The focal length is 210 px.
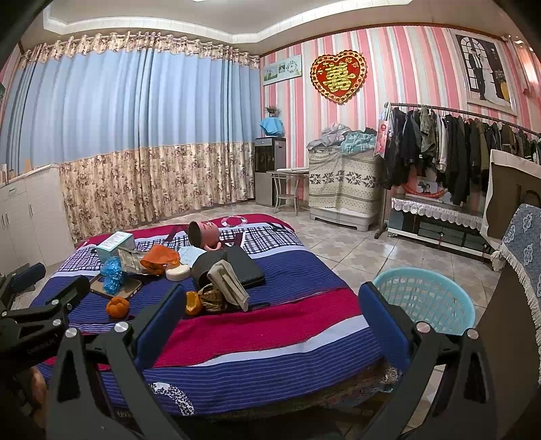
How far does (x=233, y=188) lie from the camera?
10.200 ft

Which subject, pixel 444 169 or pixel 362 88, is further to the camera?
pixel 362 88

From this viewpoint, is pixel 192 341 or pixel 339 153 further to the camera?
pixel 339 153

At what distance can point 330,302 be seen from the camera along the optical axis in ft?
1.080

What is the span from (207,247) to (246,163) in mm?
2813

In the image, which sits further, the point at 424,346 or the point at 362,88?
the point at 362,88

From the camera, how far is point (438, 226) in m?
1.501

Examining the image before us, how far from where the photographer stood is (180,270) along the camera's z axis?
0.411 meters

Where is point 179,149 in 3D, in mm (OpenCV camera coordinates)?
(-1184, -938, 2388)

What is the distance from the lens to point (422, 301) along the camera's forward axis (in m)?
0.396

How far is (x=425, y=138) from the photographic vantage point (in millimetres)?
1316

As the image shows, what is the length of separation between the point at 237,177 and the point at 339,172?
1.632m

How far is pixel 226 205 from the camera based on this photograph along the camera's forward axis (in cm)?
307.8

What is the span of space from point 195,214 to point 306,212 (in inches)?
58.40

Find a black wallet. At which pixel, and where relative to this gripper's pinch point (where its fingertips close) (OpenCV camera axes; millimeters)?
[245,267], offset (-55, 58, 299)

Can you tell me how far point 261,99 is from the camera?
3.072m

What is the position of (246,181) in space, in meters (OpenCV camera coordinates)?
(-0.390, -0.631, 3.212)

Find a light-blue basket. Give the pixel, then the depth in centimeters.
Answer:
(426, 298), 38.7 centimeters

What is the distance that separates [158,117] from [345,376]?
2789 mm

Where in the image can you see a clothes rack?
(456, 159)
